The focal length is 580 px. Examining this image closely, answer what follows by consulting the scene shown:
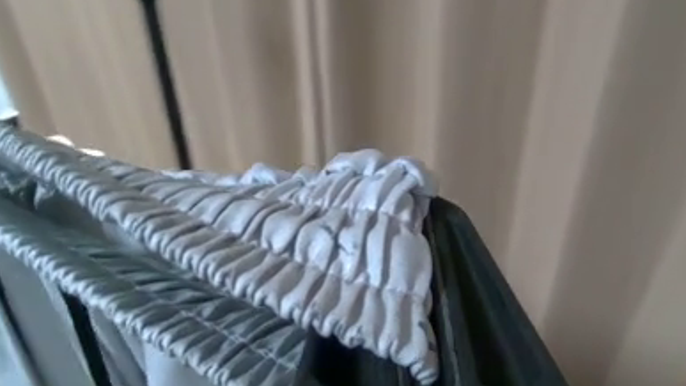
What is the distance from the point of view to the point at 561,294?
82.3cm

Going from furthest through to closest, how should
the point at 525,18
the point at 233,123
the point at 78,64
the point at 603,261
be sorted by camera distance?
the point at 78,64, the point at 233,123, the point at 603,261, the point at 525,18

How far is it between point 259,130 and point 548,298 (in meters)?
0.50

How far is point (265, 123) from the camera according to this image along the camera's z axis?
883 millimetres

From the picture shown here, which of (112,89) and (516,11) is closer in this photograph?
(516,11)

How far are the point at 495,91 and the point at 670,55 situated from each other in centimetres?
17.8

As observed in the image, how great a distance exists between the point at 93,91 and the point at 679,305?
3.668 feet

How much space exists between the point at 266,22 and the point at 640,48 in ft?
1.50

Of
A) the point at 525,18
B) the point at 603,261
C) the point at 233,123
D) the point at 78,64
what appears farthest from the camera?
the point at 78,64

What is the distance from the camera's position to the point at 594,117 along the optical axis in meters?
0.66

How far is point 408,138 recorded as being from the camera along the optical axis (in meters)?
0.81

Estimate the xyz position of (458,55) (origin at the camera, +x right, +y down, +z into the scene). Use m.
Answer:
(0.137, -0.162, 0.696)

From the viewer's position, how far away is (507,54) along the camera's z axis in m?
0.62

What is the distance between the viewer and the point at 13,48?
51.74 inches

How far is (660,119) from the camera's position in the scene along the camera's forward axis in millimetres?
599

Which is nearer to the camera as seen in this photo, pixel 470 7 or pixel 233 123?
pixel 470 7

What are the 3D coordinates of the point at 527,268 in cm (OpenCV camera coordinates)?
(26.5, 10.8, 81.7)

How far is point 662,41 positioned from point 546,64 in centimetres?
10.9

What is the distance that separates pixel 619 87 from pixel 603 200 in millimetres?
145

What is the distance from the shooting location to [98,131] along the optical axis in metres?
1.33

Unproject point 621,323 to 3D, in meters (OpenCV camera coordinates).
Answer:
(0.381, 0.178, 0.768)

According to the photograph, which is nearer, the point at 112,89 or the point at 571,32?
the point at 571,32

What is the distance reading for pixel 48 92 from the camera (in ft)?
4.43
